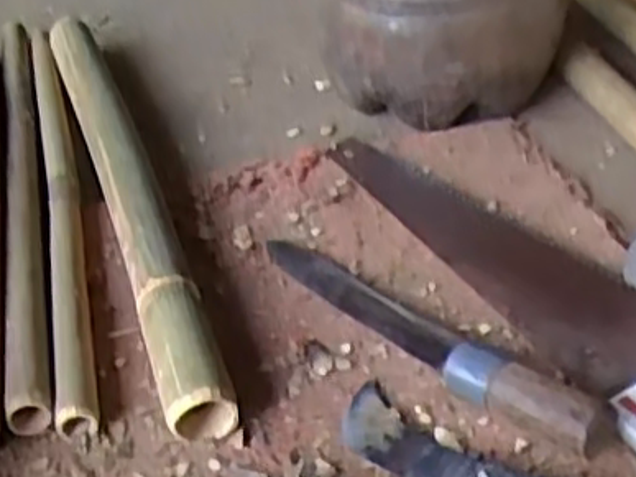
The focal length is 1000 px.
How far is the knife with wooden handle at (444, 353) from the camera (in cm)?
73.6
